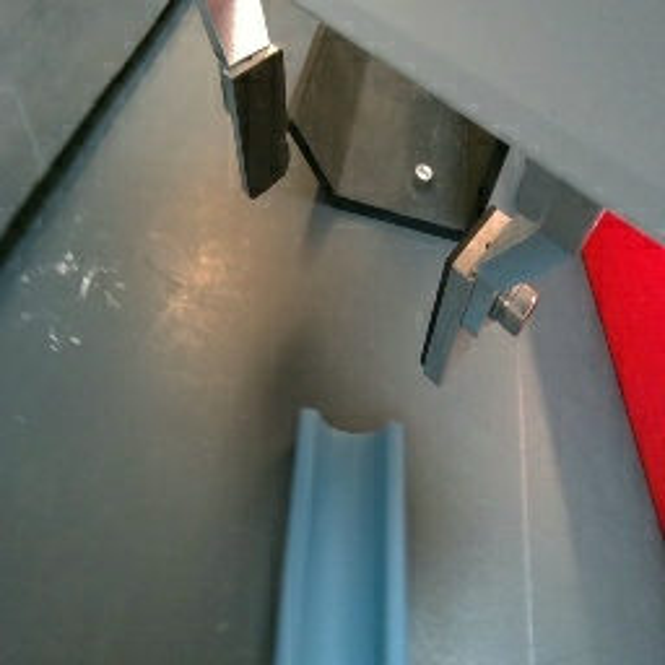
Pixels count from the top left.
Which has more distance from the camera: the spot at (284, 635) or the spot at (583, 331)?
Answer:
the spot at (583, 331)
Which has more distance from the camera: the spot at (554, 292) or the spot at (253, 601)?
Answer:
the spot at (554, 292)
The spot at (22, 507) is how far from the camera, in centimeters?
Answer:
about 14.8 centimetres
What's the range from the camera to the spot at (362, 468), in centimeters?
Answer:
about 15.1 centimetres
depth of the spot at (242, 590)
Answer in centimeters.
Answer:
about 14.1 centimetres
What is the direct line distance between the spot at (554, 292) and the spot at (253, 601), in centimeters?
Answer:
about 18.3 centimetres
